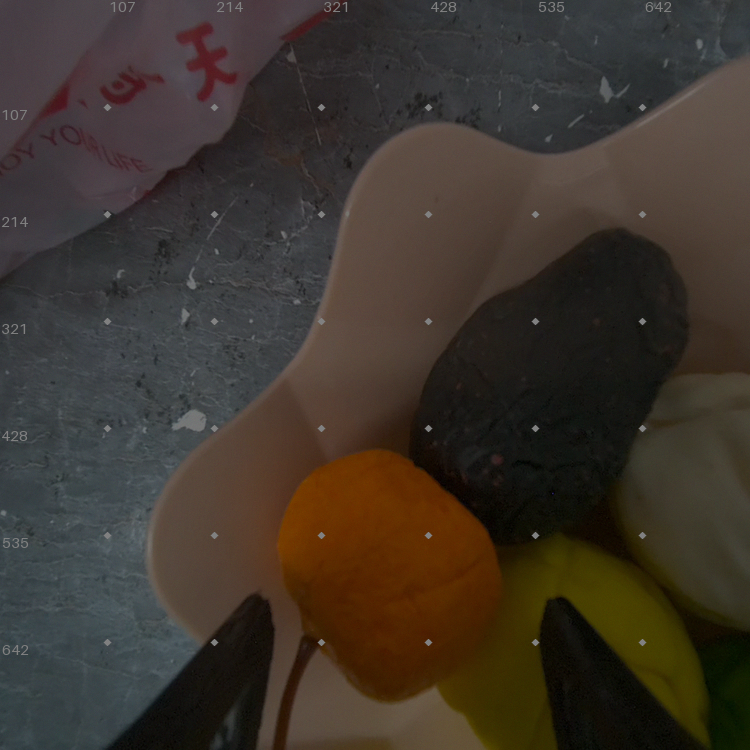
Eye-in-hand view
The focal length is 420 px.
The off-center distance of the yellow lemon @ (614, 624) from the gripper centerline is 2 inches to the right.
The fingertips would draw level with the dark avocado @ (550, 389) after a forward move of 1 inch.
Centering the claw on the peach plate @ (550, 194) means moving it 2 inches to the right and 3 inches up.
